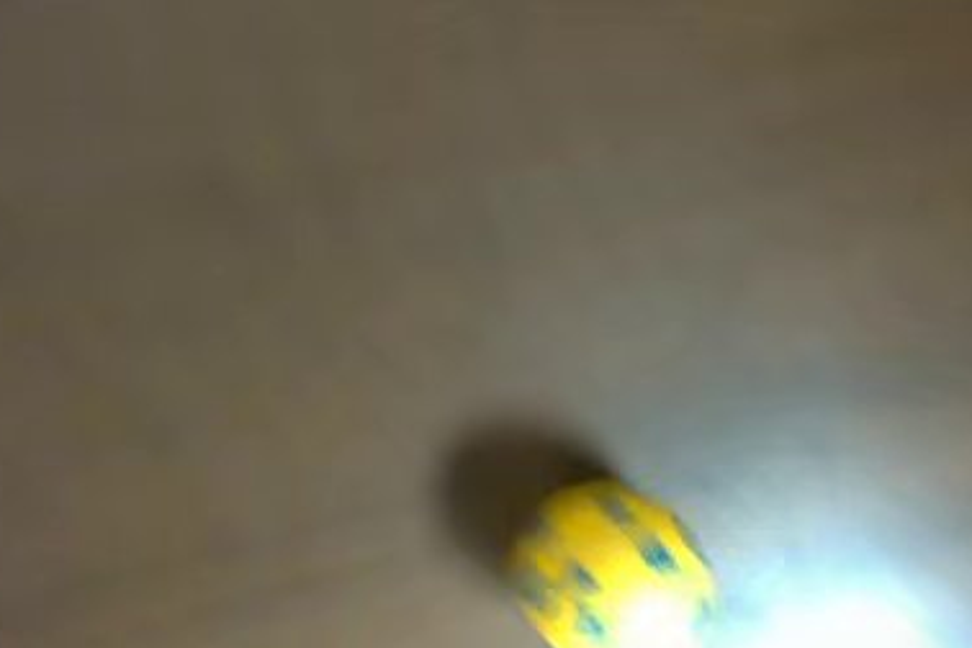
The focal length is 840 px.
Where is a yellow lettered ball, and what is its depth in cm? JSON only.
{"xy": [615, 577], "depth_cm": 26.7}
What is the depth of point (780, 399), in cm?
33.4
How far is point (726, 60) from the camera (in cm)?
30.7
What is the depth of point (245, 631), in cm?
30.9
